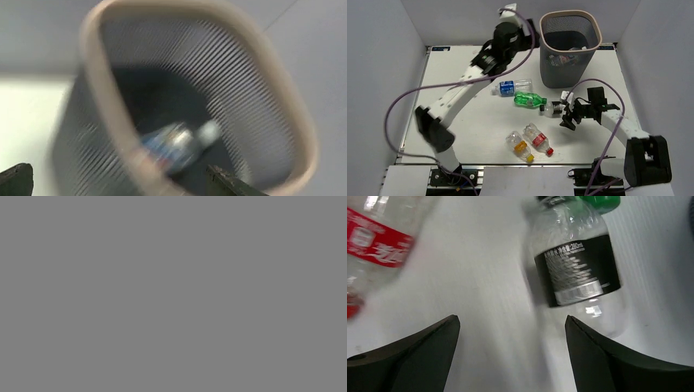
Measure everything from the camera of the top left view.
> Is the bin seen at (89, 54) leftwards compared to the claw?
Yes
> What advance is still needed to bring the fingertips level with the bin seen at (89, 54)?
I'd say 0.148 meters.
